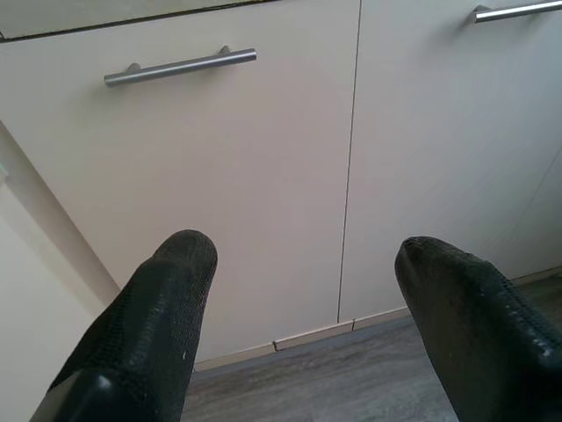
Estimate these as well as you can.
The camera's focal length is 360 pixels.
The depth of pixel <387, 393> is 82 cm.
Looking through the camera, pixel <252, 397> is about 83 cm away.
As the crow flies, pixel <73, 35> to pixel <360, 112> is 33 cm.
Pixel <519, 147> lies at roughly 58 cm from the camera.
The photo places pixel <360, 112> at a depth of 47 cm.
Relative to the camera, pixel <201, 256> sits at a depth of 9 cm.
The distance of pixel <519, 147> from pixel <306, 228> is about 37 cm.
In this image, the depth of pixel <73, 35> is roughly 32 cm.
